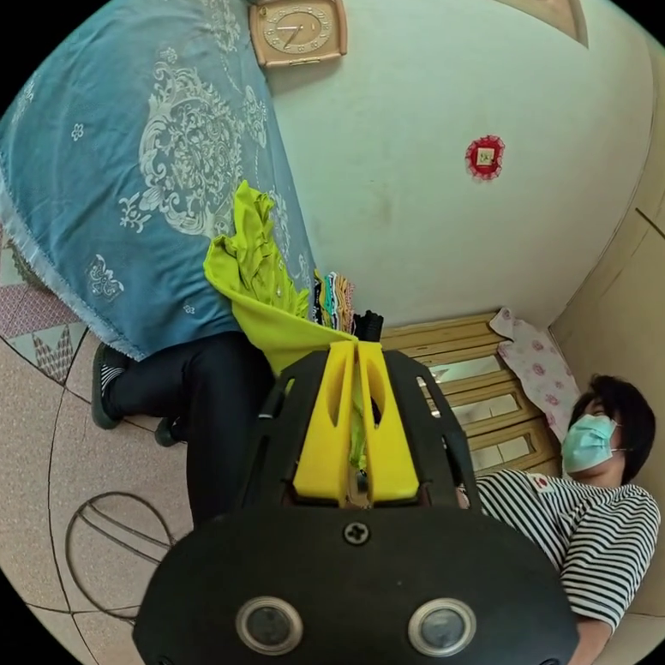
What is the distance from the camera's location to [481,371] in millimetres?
2413

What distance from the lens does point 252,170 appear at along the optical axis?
0.84 metres

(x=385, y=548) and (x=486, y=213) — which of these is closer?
(x=385, y=548)

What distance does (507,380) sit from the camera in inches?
89.26

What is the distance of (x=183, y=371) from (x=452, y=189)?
2099 millimetres

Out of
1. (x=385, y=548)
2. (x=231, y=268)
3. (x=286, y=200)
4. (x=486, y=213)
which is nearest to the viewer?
(x=385, y=548)

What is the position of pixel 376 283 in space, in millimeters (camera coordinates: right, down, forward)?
(448, -512, 2433)

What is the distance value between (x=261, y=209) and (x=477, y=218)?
1913 millimetres

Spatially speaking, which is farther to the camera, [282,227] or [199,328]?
[282,227]

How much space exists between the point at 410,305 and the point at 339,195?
1.54 meters

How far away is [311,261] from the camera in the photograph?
1.96 meters

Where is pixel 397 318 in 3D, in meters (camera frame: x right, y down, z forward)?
(0.795, -0.182, 2.904)

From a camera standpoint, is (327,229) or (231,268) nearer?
(231,268)

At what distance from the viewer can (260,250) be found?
2.593 ft

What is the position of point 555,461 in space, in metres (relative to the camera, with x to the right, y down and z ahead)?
(2.407, 1.366, 1.637)

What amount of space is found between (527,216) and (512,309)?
154.2 centimetres

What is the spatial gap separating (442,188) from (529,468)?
2811 millimetres

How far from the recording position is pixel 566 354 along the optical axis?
8.926 feet

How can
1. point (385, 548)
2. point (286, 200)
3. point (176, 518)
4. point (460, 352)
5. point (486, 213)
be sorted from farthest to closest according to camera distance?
point (460, 352) → point (486, 213) → point (286, 200) → point (176, 518) → point (385, 548)

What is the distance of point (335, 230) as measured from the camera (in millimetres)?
1914

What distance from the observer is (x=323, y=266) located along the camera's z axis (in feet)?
7.27

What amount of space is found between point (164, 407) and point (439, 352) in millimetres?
2701

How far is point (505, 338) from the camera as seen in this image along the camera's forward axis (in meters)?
2.50
